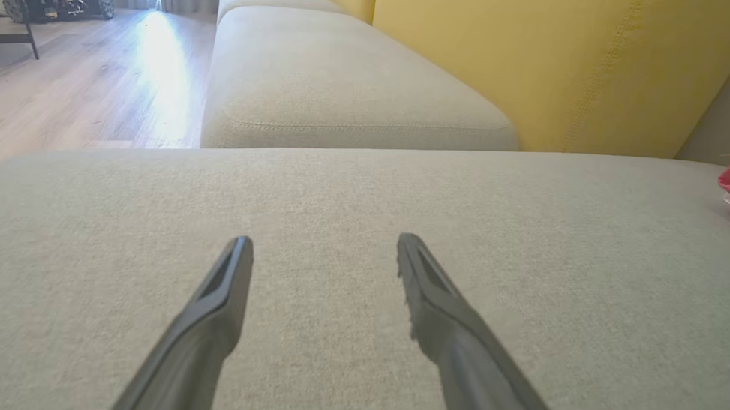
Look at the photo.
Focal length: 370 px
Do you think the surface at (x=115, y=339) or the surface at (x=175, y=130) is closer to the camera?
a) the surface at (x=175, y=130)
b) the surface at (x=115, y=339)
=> b
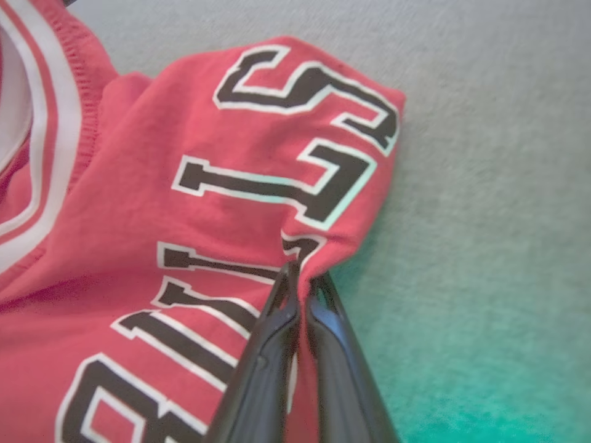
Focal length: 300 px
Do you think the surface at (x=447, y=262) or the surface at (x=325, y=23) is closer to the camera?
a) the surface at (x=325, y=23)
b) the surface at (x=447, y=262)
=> b
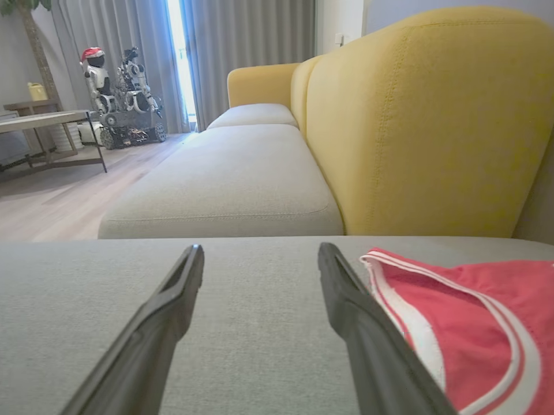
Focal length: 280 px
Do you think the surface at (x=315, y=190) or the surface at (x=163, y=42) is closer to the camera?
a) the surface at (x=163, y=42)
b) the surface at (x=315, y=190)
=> b
